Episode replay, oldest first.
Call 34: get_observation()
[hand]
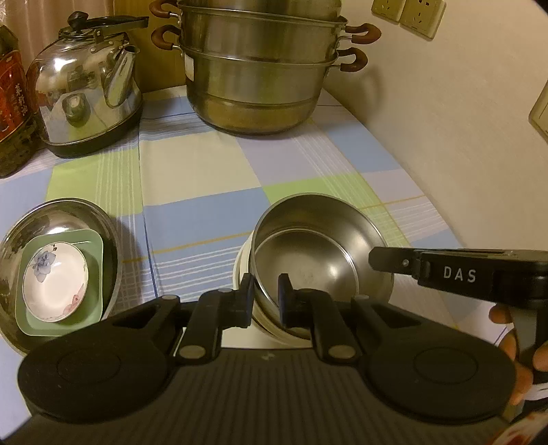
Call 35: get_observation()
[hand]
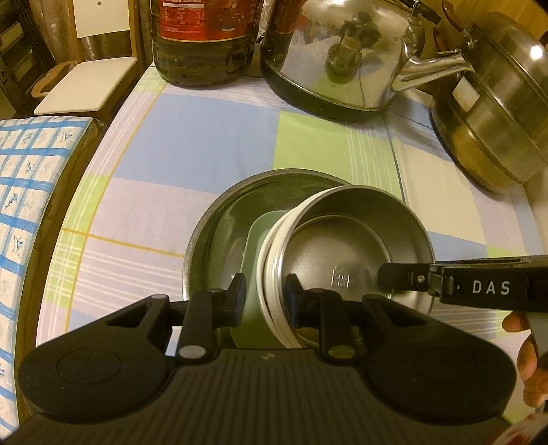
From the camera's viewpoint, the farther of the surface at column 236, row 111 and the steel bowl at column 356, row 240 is the surface at column 236, row 111.
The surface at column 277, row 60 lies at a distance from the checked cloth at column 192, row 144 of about 0.165 meters.
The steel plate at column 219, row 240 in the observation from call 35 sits 0.207 meters from the camera.
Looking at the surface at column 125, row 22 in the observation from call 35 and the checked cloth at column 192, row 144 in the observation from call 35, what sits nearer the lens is the checked cloth at column 192, row 144 in the observation from call 35.
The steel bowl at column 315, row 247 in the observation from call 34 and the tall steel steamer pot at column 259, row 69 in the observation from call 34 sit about 0.267 meters from each other.
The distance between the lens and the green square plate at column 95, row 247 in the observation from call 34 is 0.259 meters.
